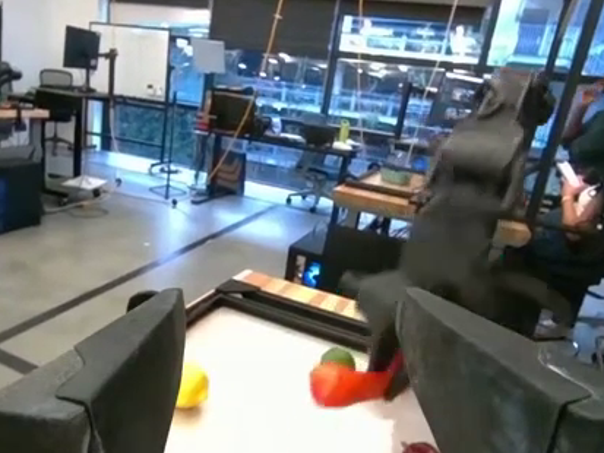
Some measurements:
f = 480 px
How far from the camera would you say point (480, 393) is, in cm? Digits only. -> 8
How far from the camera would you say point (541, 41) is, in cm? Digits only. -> 422
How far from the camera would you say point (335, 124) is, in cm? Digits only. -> 462
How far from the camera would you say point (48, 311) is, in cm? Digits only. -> 226
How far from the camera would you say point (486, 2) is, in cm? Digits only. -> 436
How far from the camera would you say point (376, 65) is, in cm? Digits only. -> 461
